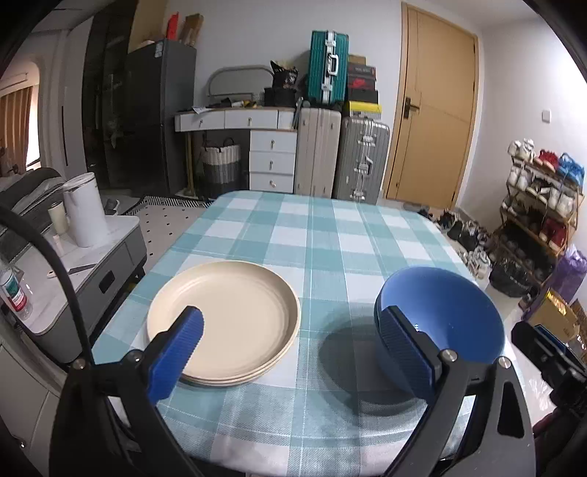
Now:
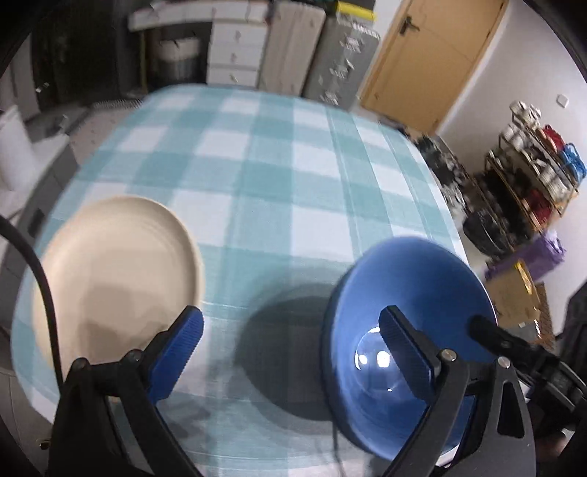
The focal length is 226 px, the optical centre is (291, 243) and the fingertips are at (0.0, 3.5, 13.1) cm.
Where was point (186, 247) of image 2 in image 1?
[286, 293]
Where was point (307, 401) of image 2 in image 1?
[372, 390]
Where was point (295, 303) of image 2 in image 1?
[356, 328]
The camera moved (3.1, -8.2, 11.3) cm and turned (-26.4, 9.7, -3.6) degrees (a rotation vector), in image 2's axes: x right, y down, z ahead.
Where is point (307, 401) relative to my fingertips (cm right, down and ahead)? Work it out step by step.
In image 1: (372, 390)
Lens distortion: significant, but it mostly cancels in the depth
With the camera's turn undone = (372, 390) rotated by (26.4, -9.7, 3.6) degrees = (317, 269)
Disparity in y = 269 − 401 = -132 px
Pixels from centre = 269 − 243 = 26 px
Depth = (focal length × move down − pixels from centre × move ahead) ÷ disparity = (226 × (-8.2) − 26 × 11.3) ÷ (-132) = (-1853.2 − 293.8) ÷ (-132) = -2147 ÷ (-132) = 16.3 cm
Right of the camera ≈ 1.4 cm
Down from the camera ≈ 14.0 cm
Offset = (right, down, depth) − fingertips = (1.4, 14.0, 16.3) − (0.0, 3.5, 13.1) = (1.4, 10.5, 3.2) cm
Between the fingers? no
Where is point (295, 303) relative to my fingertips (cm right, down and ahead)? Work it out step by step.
In image 1: (356, 328)
Lens distortion: too large to triangulate
Depth ≈ 21.8 cm
Right of the camera ≈ 0.4 cm
Down from the camera ≈ 6.0 cm
Offset = (right, down, depth) − fingertips = (0.4, 6.0, 21.8) − (0.0, 3.5, 13.1) = (0.4, 2.5, 8.7) cm
Between the fingers? no
